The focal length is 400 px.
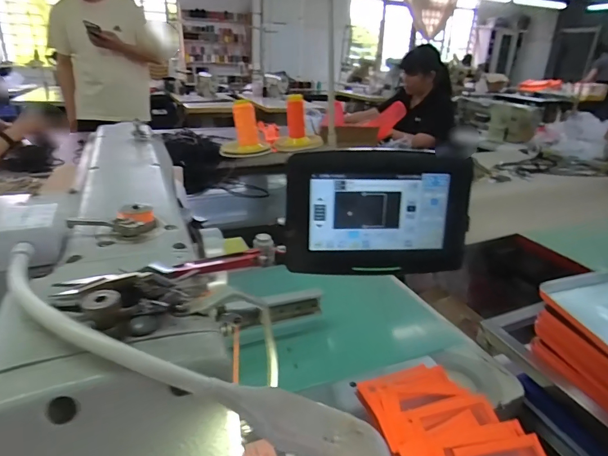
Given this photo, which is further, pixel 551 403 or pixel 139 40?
pixel 139 40

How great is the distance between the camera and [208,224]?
1.131m

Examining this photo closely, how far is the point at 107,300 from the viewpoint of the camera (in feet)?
0.640

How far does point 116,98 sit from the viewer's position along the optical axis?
2096 mm

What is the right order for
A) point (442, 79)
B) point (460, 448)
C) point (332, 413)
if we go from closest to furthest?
1. point (332, 413)
2. point (460, 448)
3. point (442, 79)

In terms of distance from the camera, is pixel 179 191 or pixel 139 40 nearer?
pixel 179 191

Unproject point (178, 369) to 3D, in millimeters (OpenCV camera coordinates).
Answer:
(-57, 64, 183)

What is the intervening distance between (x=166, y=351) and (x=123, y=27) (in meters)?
2.236

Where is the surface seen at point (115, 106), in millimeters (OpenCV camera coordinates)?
(-982, -636, 2107)

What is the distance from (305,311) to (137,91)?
6.354 ft

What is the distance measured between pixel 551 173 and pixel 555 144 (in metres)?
0.137

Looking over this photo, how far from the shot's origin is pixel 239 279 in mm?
790

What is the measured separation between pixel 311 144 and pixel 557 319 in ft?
2.058

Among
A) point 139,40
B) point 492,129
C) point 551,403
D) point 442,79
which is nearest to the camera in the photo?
point 551,403

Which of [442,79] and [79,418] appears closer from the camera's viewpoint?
[79,418]

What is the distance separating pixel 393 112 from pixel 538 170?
2.785ft

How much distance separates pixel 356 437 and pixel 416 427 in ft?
0.818

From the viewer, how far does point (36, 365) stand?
0.607ft

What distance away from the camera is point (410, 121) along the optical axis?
2.030 m

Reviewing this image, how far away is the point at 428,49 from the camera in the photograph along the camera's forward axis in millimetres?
1874

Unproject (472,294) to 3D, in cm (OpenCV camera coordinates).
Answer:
(54.0, 21.2, 129.7)

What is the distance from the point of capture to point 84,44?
196.4cm

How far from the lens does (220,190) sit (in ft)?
4.685
